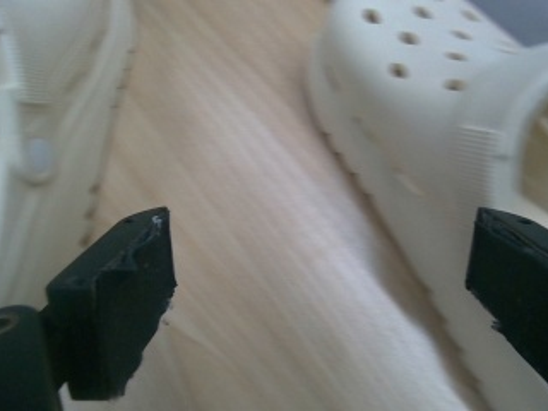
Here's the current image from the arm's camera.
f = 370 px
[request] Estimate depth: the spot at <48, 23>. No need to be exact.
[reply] From the lens, the spot at <48, 23> is about 0.19 m away.
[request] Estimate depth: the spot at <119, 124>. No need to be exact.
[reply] From the lens, the spot at <119, 124> is about 0.24 m away.
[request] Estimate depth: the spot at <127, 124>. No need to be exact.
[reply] From the lens, the spot at <127, 124> is about 0.24 m away.
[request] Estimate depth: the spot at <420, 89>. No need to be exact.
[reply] From the lens, the spot at <420, 89> is about 0.16 m away.
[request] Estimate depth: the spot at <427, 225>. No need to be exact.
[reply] From the lens, the spot at <427, 225> is about 0.17 m away.
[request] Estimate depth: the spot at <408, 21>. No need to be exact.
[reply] From the lens, the spot at <408, 21> is about 0.18 m away.
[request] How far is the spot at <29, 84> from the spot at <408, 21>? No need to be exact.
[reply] The straight-line distance between the spot at <29, 84> and the spot at <408, 21> is 0.18 m.
